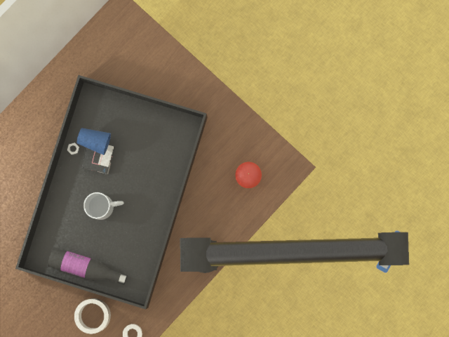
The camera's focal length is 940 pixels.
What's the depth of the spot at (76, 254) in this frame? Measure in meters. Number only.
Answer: 2.77
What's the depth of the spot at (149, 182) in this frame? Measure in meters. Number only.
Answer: 2.83
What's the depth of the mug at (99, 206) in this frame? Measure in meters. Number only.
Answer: 2.82
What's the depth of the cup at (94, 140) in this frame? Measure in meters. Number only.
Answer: 2.75
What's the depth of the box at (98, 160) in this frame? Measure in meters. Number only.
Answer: 2.81
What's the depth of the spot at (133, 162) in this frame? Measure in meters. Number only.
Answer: 2.83
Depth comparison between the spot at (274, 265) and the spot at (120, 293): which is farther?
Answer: spot at (274, 265)
